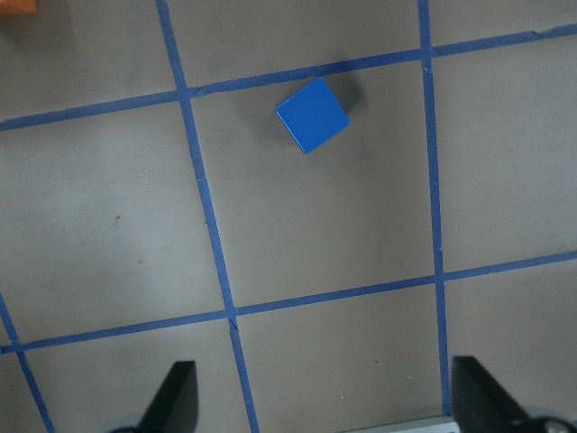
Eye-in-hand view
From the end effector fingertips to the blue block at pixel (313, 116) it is 25.3 centimeters.
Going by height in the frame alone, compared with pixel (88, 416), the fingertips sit higher.
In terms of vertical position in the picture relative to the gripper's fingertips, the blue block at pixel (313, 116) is further up.
